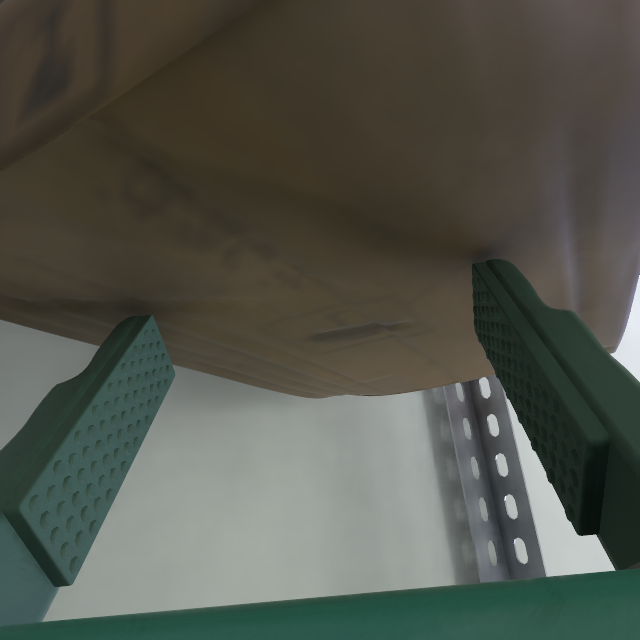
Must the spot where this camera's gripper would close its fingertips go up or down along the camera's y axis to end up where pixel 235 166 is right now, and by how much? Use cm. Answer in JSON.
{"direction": "up", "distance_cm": 2.7}

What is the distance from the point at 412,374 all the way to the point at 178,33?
22.6cm

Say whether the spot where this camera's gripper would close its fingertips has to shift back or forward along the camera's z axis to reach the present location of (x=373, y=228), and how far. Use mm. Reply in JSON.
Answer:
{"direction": "back", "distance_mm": 32}

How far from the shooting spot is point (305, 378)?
0.252 meters

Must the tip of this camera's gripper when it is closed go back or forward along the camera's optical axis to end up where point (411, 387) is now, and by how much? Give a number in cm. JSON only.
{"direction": "forward", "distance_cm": 15.7}

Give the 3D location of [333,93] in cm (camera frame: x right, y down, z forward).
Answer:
(0.2, -3.4, 7.5)

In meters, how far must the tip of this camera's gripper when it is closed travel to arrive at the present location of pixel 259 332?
0.037

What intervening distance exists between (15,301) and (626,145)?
148 mm

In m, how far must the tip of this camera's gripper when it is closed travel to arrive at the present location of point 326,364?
0.087

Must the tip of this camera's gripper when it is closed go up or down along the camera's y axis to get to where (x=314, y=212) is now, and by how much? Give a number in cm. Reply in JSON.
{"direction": "up", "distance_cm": 2.3}

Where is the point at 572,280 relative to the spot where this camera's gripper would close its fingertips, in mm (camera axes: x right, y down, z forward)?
(84, -13, 15)

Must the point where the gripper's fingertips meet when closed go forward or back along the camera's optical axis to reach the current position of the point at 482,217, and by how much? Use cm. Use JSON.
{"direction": "back", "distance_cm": 3.3}

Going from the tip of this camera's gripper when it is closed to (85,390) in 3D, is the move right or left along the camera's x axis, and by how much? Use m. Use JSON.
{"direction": "left", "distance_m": 0.051}

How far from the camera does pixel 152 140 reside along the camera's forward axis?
3.13 inches

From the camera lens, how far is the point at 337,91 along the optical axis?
0.075m

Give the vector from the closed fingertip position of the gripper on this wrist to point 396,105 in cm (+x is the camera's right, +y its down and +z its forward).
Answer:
(1.4, -3.4, -6.8)

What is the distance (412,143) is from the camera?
0.287 feet

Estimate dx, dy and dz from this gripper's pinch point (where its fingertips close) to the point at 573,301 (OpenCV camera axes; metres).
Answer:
(0.094, -0.006, 0.034)

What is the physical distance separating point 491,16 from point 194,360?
0.164m

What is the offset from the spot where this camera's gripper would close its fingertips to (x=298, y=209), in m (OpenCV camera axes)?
(-0.003, -0.023, -0.043)
